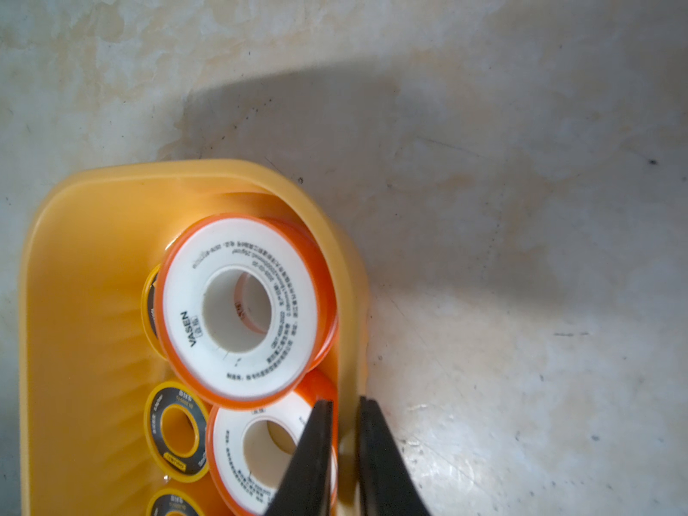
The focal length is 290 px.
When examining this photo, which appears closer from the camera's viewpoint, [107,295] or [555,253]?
[555,253]

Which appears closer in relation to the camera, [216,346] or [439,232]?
[216,346]

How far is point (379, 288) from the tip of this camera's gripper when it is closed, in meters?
0.067

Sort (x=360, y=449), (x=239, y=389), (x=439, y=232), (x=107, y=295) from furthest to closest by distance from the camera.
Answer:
(x=107, y=295) > (x=439, y=232) > (x=239, y=389) > (x=360, y=449)

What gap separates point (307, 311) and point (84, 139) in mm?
229

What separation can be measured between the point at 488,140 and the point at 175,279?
5.88 inches

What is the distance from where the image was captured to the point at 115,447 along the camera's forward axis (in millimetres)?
164

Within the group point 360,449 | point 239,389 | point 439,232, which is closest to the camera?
point 360,449

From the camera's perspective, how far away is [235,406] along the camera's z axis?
11.3 centimetres

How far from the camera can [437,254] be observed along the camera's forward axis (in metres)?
0.141

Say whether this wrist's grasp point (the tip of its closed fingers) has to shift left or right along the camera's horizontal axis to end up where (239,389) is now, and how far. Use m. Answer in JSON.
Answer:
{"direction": "left", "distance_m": 0.038}

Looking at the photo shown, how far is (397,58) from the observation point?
0.142 meters

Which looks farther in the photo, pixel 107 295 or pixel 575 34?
pixel 107 295

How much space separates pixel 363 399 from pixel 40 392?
16.0cm

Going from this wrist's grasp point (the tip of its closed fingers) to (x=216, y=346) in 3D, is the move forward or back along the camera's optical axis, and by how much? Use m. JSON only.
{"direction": "forward", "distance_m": 0.020}

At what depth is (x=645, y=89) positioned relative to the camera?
117 mm

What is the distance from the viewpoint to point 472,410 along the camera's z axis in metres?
0.140

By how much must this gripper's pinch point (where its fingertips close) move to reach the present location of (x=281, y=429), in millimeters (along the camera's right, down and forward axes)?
(-30, 35, 55)

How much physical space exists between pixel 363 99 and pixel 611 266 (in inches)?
5.11

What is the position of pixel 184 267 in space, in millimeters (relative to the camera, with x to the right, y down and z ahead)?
(-67, 4, 119)

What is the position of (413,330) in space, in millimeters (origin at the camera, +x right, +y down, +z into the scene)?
(35, 33, 146)

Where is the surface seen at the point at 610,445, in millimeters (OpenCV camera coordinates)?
(110, 73, 126)

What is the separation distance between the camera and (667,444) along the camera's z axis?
0.121 m

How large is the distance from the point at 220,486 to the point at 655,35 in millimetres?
262

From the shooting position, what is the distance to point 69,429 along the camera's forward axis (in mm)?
144

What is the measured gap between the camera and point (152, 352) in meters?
0.183

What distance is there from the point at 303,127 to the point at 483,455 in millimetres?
177
